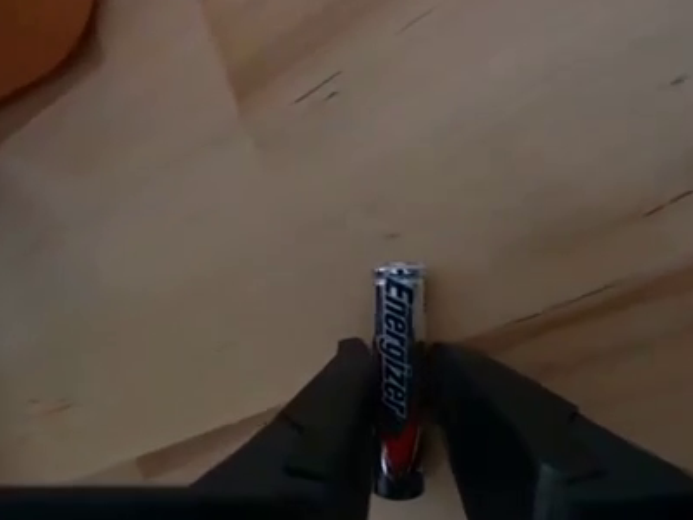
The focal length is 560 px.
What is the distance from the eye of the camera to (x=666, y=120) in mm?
85

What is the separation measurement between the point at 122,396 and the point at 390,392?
68 mm

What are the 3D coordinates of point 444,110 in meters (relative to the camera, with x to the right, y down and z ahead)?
(0.017, -0.026, 0.098)

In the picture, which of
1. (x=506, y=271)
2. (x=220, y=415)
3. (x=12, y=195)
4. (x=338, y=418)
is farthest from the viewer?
(x=12, y=195)

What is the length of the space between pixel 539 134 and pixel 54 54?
111 millimetres

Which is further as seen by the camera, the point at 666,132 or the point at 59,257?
the point at 59,257

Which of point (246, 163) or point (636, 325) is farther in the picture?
point (246, 163)

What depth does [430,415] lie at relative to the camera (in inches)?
3.82

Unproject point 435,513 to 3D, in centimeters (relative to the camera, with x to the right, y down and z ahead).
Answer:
(1.6, 4.5, 9.7)

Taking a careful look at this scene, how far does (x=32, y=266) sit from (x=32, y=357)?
2.3 cm

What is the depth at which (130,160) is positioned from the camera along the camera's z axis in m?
0.125

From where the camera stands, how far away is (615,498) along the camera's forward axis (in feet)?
0.162

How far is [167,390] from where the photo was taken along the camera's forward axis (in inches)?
4.82

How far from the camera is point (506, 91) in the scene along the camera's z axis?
0.309ft

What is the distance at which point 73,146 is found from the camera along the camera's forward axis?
13.1 centimetres

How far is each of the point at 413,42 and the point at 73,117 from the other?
0.081 meters

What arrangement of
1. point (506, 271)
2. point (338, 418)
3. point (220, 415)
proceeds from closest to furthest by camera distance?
point (338, 418), point (506, 271), point (220, 415)

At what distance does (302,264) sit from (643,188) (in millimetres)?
61

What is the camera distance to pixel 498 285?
9.5 centimetres

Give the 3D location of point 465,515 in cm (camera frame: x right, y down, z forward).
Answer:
(2.1, 4.4, 9.5)

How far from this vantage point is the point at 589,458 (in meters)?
0.060

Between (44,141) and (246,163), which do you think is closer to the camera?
(246,163)

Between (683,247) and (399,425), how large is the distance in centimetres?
5.3
